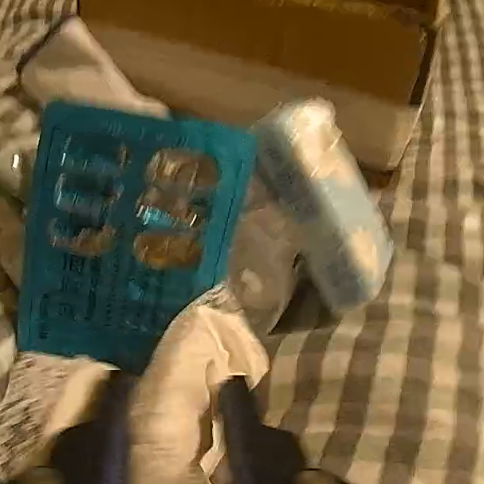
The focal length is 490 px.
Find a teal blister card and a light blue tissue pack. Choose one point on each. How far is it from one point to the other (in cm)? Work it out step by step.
Teal blister card: pixel (132, 236), depth ≈ 15.9 cm
Light blue tissue pack: pixel (325, 212), depth ≈ 15.9 cm
Gap across the image ≈ 6.4 cm
Depth gap = 15.9 - 15.9 = 0.0 cm
Straight-line distance = √(gap across the image² + depth gap²) = √(6.4² + 0.0²) = 6.4 cm
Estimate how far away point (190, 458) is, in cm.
10.3
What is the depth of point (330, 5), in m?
0.213
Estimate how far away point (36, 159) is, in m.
0.154
